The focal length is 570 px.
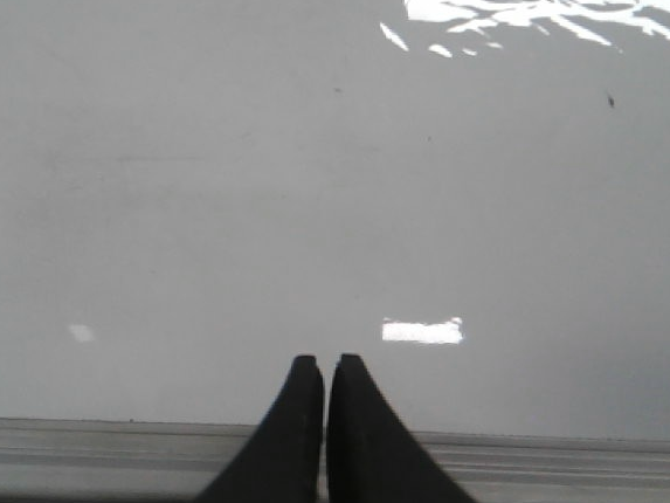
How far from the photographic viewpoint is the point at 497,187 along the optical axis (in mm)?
202

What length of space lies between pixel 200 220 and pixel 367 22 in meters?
0.093

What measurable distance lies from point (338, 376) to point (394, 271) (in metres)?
0.101

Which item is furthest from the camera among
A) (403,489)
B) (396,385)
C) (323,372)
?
(396,385)

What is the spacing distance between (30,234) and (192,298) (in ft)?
0.203

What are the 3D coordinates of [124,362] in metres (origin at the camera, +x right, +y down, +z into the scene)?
(-0.073, 0.038, 0.200)

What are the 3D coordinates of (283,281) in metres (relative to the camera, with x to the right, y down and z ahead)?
(-0.018, 0.010, 0.202)

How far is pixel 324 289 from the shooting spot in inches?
7.96

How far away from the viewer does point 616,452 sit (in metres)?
0.180

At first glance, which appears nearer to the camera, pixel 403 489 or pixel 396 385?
pixel 403 489

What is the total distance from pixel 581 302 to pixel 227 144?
0.135 meters

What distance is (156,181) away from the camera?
0.204m

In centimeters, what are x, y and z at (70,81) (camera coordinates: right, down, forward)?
(-9.5, -6.1, 20.6)

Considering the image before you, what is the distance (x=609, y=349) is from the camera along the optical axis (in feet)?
0.654

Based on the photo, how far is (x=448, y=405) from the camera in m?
0.197

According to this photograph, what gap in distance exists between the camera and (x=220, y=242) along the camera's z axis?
20.3 centimetres

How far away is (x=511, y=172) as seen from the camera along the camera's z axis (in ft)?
0.666

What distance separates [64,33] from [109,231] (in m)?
0.074

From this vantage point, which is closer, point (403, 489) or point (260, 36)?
point (403, 489)

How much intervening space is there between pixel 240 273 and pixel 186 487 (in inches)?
2.75

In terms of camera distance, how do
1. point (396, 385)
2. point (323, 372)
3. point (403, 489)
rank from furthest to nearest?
point (396, 385) → point (323, 372) → point (403, 489)

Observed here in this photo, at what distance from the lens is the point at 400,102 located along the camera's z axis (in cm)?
20.5

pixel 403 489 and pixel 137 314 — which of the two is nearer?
pixel 403 489
